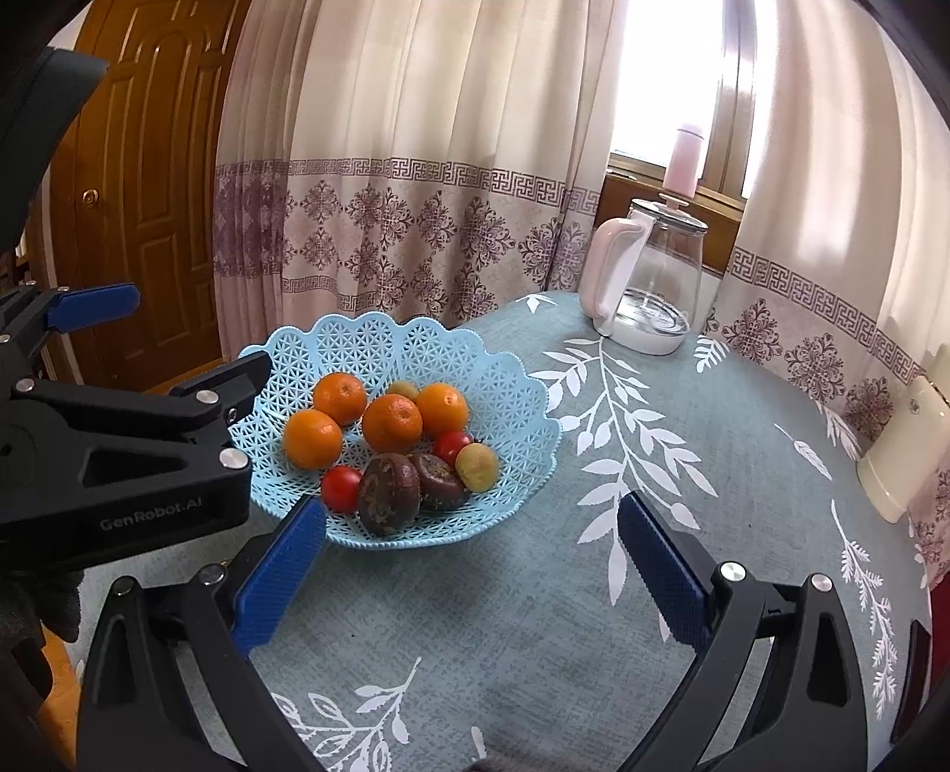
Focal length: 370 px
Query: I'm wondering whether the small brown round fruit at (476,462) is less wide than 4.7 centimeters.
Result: Yep
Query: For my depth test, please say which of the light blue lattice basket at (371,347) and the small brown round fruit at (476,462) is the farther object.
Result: The light blue lattice basket
